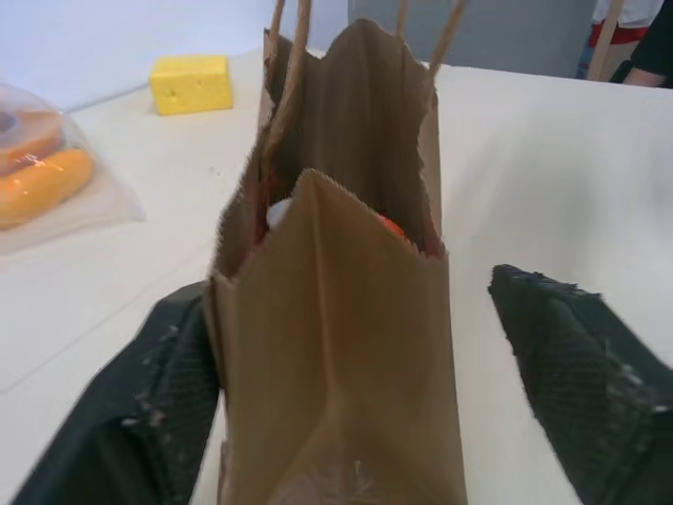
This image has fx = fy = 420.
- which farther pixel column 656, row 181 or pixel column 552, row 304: pixel column 656, row 181
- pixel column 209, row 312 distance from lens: 70 millimetres
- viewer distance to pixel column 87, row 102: 565 millimetres
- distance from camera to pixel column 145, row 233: 331 millimetres
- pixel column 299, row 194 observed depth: 86 millimetres
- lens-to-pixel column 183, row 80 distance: 510 millimetres
